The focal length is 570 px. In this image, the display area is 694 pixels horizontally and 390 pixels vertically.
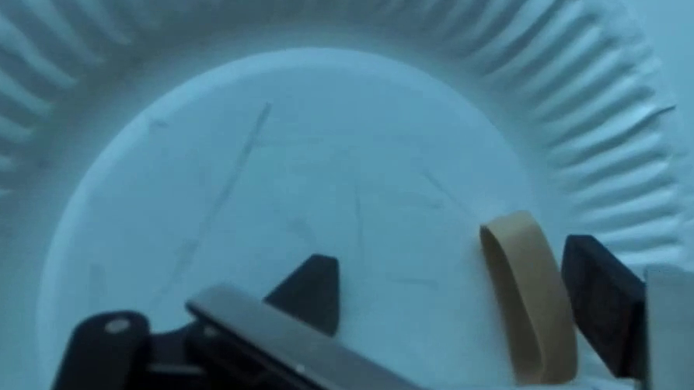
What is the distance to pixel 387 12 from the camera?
149 mm

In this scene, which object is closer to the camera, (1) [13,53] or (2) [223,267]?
(1) [13,53]

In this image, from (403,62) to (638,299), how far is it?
0.084 meters

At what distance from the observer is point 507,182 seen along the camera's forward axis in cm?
16.8

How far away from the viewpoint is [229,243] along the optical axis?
148mm

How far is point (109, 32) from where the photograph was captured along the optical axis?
13.1cm

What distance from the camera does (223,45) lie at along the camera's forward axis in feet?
0.468

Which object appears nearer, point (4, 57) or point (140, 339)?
point (140, 339)

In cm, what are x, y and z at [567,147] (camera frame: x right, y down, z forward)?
(6.6, -1.4, 17.1)

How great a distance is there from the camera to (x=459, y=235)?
16.6 centimetres

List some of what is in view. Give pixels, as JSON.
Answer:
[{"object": "single tan rubber band", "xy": [542, 287]}]

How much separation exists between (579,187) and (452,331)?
0.058 m

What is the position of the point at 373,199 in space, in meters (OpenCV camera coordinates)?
(0.007, 0.001, 0.157)

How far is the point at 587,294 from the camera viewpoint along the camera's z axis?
161 mm

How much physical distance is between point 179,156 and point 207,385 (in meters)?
0.059

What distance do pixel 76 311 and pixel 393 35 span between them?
0.107 m

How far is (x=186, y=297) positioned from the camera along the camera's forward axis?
5.79 inches

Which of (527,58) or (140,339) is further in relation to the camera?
(527,58)
